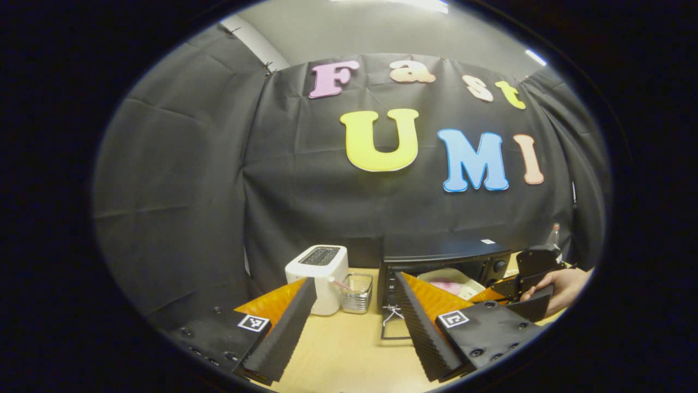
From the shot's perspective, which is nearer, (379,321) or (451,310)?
(451,310)

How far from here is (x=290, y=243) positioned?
30.30 inches

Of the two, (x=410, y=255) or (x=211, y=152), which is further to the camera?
(x=211, y=152)

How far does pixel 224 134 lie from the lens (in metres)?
0.605

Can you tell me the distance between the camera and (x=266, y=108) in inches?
31.58

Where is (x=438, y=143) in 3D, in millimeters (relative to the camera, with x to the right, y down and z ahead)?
(397, -285, 664)

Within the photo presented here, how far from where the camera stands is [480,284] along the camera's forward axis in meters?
0.314

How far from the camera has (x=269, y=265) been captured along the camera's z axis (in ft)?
2.510

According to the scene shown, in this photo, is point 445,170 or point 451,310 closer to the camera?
point 451,310

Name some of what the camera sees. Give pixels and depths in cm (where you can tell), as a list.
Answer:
- black electric oven [444, 256]: 34.3 cm
- small wire basket [357, 292]
- white toaster [320, 275]: 36.5 cm
- cream dish [452, 280]
- bottle [554, 234]

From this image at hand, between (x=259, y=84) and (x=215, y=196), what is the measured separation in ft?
2.976

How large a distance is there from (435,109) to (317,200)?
2.496 ft

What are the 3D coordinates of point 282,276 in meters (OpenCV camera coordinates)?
(-0.336, 0.442, 0.763)

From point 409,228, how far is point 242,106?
1.102m

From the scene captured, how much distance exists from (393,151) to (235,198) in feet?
2.401

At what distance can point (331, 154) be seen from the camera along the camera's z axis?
73.4 centimetres

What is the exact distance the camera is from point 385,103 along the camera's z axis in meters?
0.721

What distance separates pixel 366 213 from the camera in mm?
711
